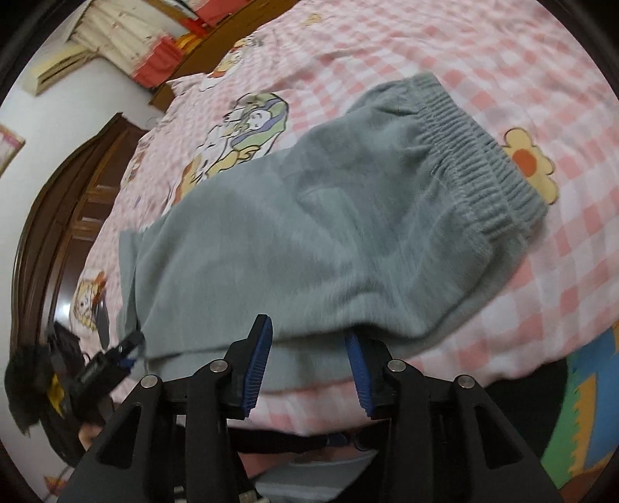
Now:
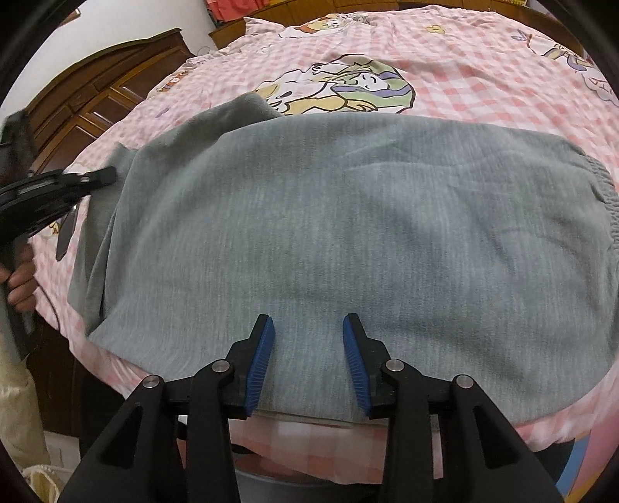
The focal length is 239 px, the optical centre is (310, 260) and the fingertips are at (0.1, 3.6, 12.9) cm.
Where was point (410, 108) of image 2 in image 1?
[282, 132]
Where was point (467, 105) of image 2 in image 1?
[331, 95]
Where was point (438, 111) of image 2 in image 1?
[305, 119]
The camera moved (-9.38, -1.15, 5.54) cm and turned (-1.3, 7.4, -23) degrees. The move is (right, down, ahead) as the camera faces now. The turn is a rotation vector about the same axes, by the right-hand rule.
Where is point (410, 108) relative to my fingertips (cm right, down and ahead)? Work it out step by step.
In image 1: (282, 132)
Lens distortion: too large to triangulate
Estimated depth ~ 17.2 cm
Right of the camera ~ 9.2 cm
Down from the camera ~ -13.8 cm
Offset = (right, down, depth) - fingertips = (9.2, -13.8, 17.2) - (0.1, 3.6, 12.9) = (9.1, -17.4, 4.3) cm
Would closing now pinch that exact spot? no
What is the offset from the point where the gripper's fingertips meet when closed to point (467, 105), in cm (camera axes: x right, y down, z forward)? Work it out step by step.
In image 1: (331, 95)
Lens distortion: too large to triangulate
Estimated depth ~ 16.3 cm
Right of the camera ~ 15.9 cm
Down from the camera ~ -15.6 cm
Offset = (right, down, depth) - fingertips = (15.9, -15.6, 16.3) - (0.1, 3.6, 12.9) = (15.8, -19.2, 3.4) cm
Would closing now pinch that exact spot? no
